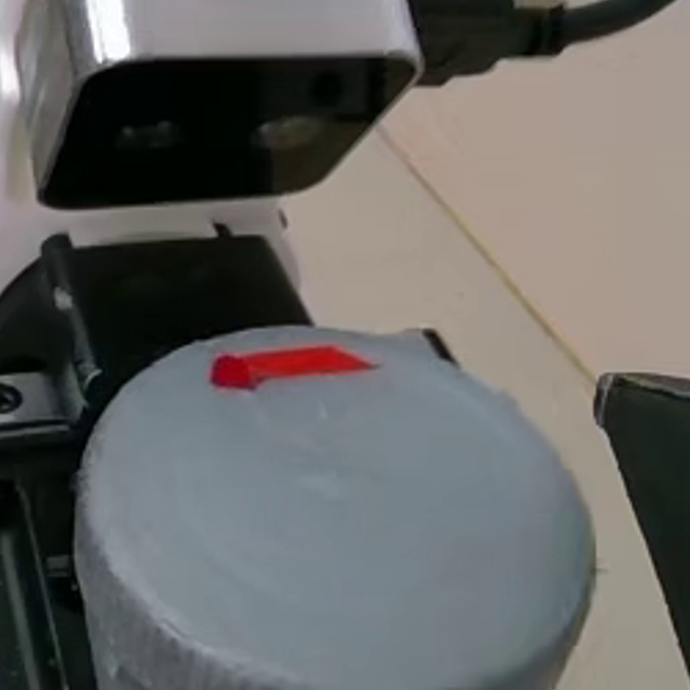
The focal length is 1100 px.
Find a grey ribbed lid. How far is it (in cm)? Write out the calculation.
Pixel: (338, 567)
Opposite edges: (78, 549), (592, 549)
Size in pixels = 592 - 78 = 514 px
Actual size ≈ 4.3 cm
Distance from the camera = focal length · actual size / size in pixels = 1100 · 4.3 / 514 = 9.2 cm
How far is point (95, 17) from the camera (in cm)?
11.4
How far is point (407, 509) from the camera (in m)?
0.093
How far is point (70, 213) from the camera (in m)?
0.153
